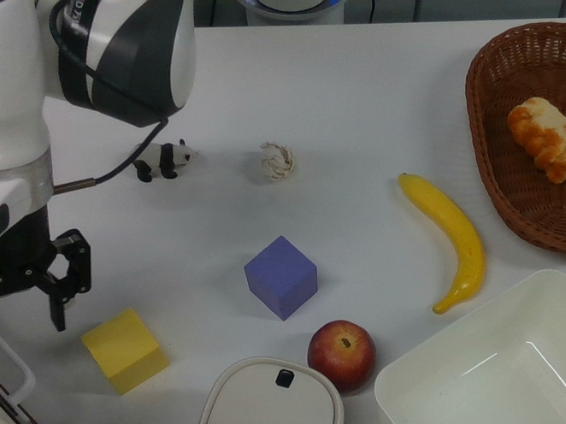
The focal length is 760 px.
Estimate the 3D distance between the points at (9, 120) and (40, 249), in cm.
13.7
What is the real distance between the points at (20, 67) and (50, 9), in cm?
7.6
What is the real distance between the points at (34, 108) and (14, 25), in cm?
6.4
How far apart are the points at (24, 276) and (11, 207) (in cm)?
11.2
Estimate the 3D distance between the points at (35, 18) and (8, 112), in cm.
6.7
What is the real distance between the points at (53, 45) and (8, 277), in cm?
21.1
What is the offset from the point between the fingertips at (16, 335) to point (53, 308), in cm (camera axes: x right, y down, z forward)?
3.2, -2.6, 0.9
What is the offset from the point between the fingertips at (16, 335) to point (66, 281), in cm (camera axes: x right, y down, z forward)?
5.0, -5.2, -0.6
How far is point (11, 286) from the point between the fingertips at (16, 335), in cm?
7.7
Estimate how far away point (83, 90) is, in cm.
59.4
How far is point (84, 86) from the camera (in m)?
0.59
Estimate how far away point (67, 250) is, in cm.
70.1
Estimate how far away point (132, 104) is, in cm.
59.3
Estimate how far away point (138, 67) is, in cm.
57.3
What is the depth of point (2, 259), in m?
0.62
